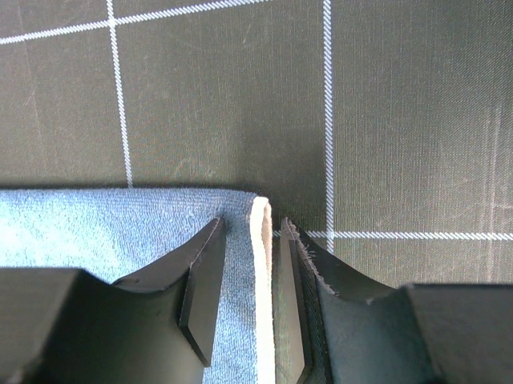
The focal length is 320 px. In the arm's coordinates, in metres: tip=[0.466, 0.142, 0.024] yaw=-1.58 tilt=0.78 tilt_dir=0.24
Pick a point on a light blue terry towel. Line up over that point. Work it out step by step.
Light blue terry towel: pixel (107, 232)
Going straight down, the gripper lands at: (251, 229)
Error right in the image ~ -0.078 m
Error up in the image ~ -0.007 m
Image right, in the arm's axes = (cos(yaw), sin(yaw)) = (cos(-1.58), sin(-1.58)) = (-0.009, -1.000)
Image up, in the arm's axes = (-sin(yaw), cos(yaw)) = (1.000, -0.009)
Move = error right * image right + error up * image up = -0.078 * (-0.009, -1.000) + (-0.007) * (1.000, -0.009) = (-0.006, 0.078) m
Target = tip + move = (0.466, 0.142) + (-0.006, 0.078) = (0.460, 0.220) m
Distance to move = sqrt((-0.006)**2 + 0.078**2) = 0.078 m
Lined up already (within 0.02 m)? 0.078 >= 0.02, so no
